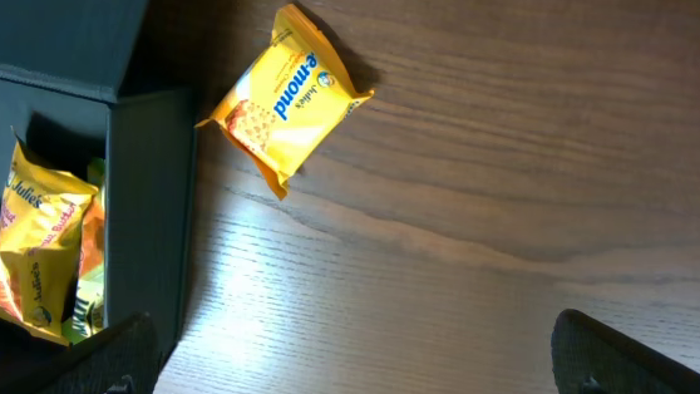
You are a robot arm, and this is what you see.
- Of the spot at (23,10) and the spot at (414,227), which is a longer way from the camera?
- the spot at (414,227)
- Estimate how far from the lens the spot at (508,34) is.
- 8.2 inches
- Do you think the spot at (425,298) or the spot at (361,117) is closer to the camera?
- the spot at (361,117)
- Distance of the spot at (338,210) from the lens?
- 9.5 inches
- If I'm looking through this camera, how far away is the spot at (563,383)?
- 3.5 inches
